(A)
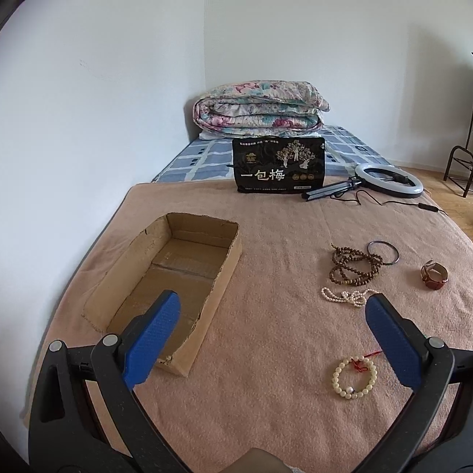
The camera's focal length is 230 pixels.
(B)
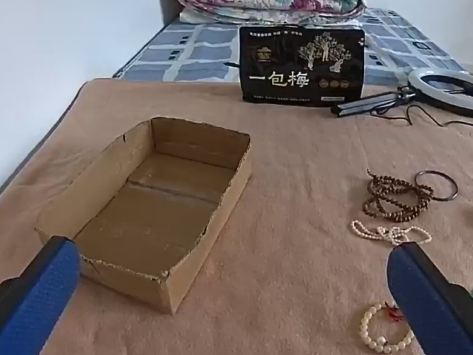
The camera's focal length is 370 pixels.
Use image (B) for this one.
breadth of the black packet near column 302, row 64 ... 15.0 centimetres
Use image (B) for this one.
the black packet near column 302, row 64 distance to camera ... 68.0 centimetres
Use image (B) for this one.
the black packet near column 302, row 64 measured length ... 24.0 centimetres
